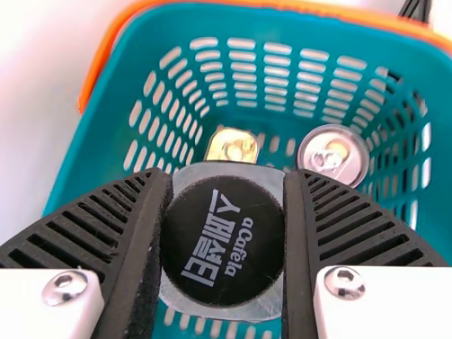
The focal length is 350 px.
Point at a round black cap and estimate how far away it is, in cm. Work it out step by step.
Pixel: (223, 225)
Edge pixels: (222, 175), (222, 306)
Apparent span = 306 - 175 = 131 px
True span ≈ 3.7 cm
Distance = focal length × true span / apparent span = 350 × 3.7 / 131 = 9.9 cm
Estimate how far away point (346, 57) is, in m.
0.307
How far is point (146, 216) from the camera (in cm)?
9.5
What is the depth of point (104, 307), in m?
0.068
